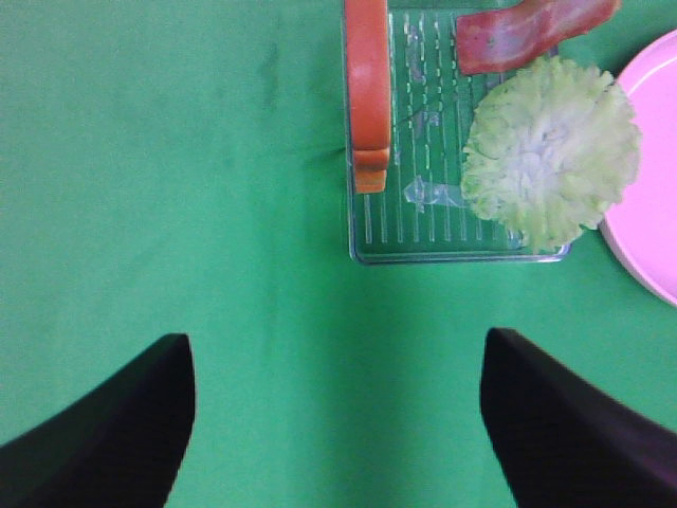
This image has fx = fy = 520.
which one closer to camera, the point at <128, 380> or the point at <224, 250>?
the point at <128, 380>

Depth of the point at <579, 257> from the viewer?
0.367 metres

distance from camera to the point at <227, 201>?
0.349 metres

